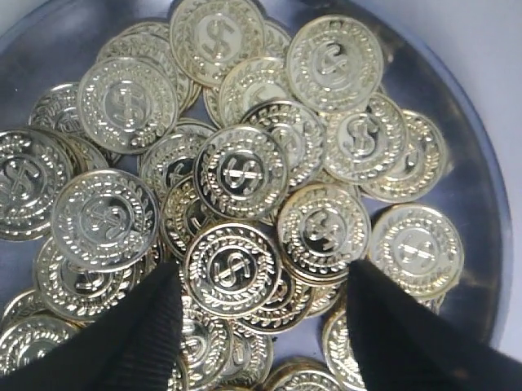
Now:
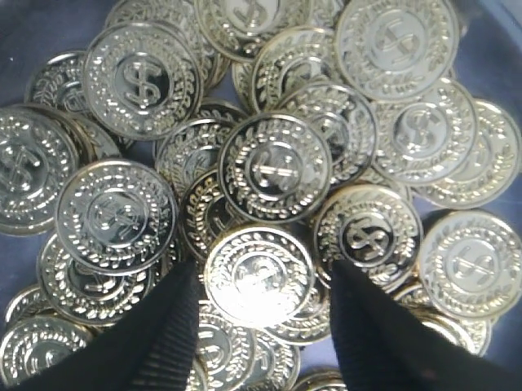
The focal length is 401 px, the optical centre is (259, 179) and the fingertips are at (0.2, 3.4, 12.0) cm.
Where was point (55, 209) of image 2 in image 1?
[52, 214]
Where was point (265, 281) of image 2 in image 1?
[238, 273]
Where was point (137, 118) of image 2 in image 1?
[123, 135]
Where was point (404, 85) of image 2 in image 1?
[344, 100]
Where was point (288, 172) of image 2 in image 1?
[253, 175]
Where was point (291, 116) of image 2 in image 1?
[253, 127]
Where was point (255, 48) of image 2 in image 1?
[222, 75]
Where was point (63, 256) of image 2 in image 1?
[57, 257]
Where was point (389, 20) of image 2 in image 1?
[327, 49]
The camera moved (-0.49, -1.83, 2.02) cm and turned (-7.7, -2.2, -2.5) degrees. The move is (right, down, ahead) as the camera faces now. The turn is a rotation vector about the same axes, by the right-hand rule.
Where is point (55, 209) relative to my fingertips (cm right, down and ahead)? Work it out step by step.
Same point in image 1: (52, 214)
Lens distortion: small
Corrected for the turn = (52, 214) rotated by (7.7, 2.2, 2.5) degrees = (71, 151)
Parallax in y = 151 - 209 = -58 px
Pixels from centre = 151 - 179 = -28 px
Depth = (focal length * move down - pixels from centre * move ahead) / parallax = (401 * (-1.83) - (-28) * 2.02) / (-58) = (-733.83 - (-56.56)) / (-58) = -677.27 / (-58) = 11.7 cm
Right of the camera = (x - centre x) * depth / focal length = (55 - 259) * 11.7 / 401 = -6.0 cm
Down from the camera = (y - centre y) * depth / focal length = (209 - 179) * 11.7 / 401 = 0.9 cm
Offset = (right, down, depth) - fingertips = (-6.0, 0.9, 11.7) - (0.2, 3.4, 12.0) = (-6.2, -2.5, -0.3) cm
Between the fingers? no
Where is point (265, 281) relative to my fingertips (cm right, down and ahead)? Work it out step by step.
Same point in image 1: (238, 273)
Lens distortion: small
Corrected for the turn = (238, 273) rotated by (7.7, 2.2, 2.5) degrees = (251, 217)
Parallax in y = 217 - 281 = -64 px
Pixels from centre = 217 - 179 = 38 px
Depth = (focal length * move down - pixels from centre * move ahead) / parallax = (401 * (-1.83) - 38 * 2.02) / (-64) = (-733.83 - 76.76) / (-64) = -810.59 / (-64) = 12.7 cm
Right of the camera = (x - centre x) * depth / focal length = (265 - 259) * 12.7 / 401 = 0.2 cm
Down from the camera = (y - centre y) * depth / focal length = (281 - 179) * 12.7 / 401 = 3.2 cm
Offset = (right, down, depth) - fingertips = (0.2, 3.2, 12.7) - (0.2, 3.4, 12.0) = (0.0, -0.2, 0.7) cm
Between the fingers? maybe
